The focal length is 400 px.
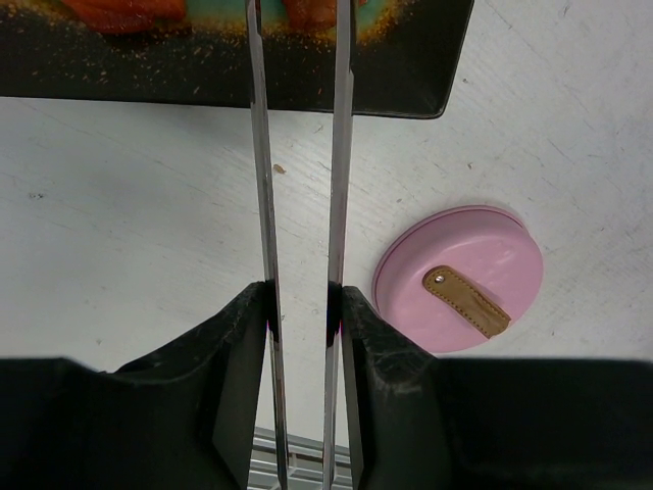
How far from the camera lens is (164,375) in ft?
0.223

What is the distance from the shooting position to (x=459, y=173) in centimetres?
22.5

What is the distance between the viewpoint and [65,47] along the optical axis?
0.146 m

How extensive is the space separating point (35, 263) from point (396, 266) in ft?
0.671

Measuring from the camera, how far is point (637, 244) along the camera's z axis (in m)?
0.280

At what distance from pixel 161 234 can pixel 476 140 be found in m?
0.179

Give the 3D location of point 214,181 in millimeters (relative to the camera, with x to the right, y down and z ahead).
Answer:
(-54, -35, 206)

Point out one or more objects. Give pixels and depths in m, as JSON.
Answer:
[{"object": "black tray", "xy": [204, 77], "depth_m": 0.157}]

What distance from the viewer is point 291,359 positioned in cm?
29.5

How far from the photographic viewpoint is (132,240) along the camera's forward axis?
0.718 feet

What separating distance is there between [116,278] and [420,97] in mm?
191

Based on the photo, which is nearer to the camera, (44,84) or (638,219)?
(44,84)

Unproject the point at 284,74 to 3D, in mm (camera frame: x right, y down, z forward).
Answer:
(-14, -71, 162)

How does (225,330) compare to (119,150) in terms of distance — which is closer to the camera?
(225,330)

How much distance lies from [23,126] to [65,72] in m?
0.049

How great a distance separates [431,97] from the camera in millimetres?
171

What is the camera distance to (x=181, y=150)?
19.5 centimetres

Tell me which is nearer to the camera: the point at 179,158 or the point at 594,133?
the point at 179,158
